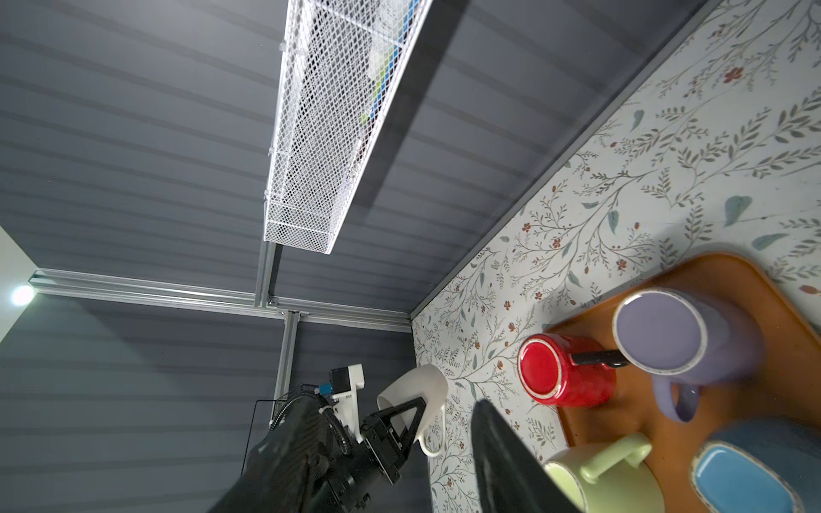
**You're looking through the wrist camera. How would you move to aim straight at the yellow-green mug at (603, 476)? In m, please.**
0.216 m to the right, 0.241 m down

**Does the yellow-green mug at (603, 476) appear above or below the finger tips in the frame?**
Below

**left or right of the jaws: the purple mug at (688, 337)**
Right

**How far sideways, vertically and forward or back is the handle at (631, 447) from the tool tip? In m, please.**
0.247 m to the right, 0.218 m down, 0.115 m forward

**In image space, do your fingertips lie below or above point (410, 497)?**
Above

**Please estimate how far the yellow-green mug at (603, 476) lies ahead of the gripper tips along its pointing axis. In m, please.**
0.102 m

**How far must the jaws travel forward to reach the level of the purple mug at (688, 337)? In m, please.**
0.124 m

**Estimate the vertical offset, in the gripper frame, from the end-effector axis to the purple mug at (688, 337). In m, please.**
0.086 m down

